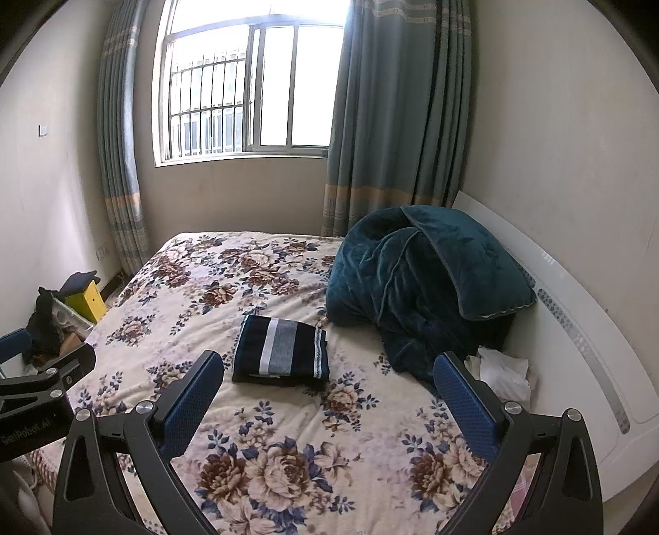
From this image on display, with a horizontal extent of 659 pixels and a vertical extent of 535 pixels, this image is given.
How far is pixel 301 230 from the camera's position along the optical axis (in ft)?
6.42

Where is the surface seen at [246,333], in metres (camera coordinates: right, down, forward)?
(-0.293, 0.231, 0.848)

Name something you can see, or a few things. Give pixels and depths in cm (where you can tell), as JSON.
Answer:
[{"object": "floral bed cover", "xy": [288, 432], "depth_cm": 61.8}, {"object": "white headboard", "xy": [577, 350]}]

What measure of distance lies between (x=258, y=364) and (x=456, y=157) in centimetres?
175.4

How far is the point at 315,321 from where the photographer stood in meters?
1.04

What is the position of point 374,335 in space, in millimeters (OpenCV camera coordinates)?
(184, 275, 995)

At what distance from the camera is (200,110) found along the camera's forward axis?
160.1cm

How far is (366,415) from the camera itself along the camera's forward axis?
68.8 centimetres

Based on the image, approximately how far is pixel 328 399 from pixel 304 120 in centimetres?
176.5

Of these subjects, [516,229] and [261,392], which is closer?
[261,392]

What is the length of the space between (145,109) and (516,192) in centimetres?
260.6

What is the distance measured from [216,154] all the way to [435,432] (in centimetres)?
220.3

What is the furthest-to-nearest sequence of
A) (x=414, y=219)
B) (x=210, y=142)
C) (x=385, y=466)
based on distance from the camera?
1. (x=210, y=142)
2. (x=414, y=219)
3. (x=385, y=466)

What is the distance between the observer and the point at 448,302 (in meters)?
0.92

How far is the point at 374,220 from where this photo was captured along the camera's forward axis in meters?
1.31

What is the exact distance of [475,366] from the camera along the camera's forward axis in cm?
79.0

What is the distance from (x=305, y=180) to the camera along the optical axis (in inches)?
69.48

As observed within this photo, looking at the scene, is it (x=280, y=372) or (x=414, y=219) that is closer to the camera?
(x=280, y=372)
